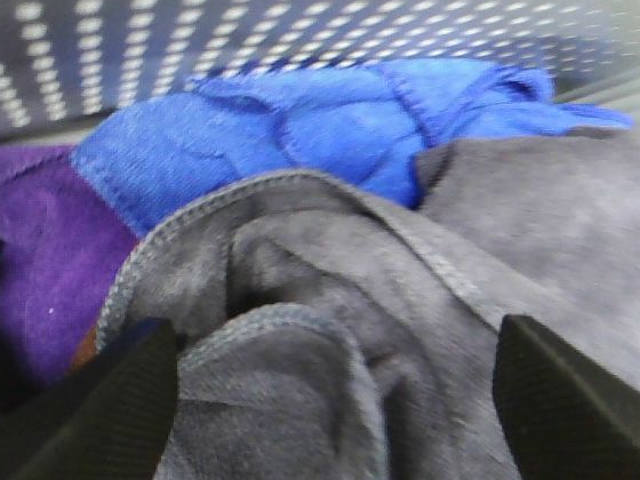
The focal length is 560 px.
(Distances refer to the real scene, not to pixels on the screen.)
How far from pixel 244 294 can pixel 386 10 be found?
0.088 metres

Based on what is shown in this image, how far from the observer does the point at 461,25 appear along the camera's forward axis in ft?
0.547

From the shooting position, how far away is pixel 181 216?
0.163 metres

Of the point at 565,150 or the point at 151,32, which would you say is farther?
the point at 565,150

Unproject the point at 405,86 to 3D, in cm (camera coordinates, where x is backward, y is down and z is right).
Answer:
(-19.2, -5.3, 2.9)

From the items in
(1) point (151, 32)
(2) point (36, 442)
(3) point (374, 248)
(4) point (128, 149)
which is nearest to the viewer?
(2) point (36, 442)

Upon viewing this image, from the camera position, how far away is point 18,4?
99mm

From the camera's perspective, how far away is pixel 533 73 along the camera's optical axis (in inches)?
8.87

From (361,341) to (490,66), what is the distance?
0.396 ft

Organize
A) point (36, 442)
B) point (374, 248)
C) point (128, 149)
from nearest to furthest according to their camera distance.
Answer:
point (36, 442)
point (374, 248)
point (128, 149)

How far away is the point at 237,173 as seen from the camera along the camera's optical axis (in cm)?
18.8

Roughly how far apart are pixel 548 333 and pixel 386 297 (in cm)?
5.3

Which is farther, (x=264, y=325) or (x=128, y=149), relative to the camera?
(x=128, y=149)

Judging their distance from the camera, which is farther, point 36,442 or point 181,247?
point 181,247

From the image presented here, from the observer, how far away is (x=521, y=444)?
4.32 inches

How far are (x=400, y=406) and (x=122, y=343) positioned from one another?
3.03 inches

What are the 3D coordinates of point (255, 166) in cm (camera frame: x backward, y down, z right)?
(-18.6, -2.4, -2.1)

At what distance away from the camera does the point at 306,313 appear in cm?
12.9

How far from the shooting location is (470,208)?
0.531 ft

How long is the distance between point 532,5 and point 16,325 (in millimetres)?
182

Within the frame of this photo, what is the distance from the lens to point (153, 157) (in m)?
0.187

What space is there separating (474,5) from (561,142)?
0.049 metres

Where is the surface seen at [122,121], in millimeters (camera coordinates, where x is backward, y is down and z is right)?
(-184, -38, -64)
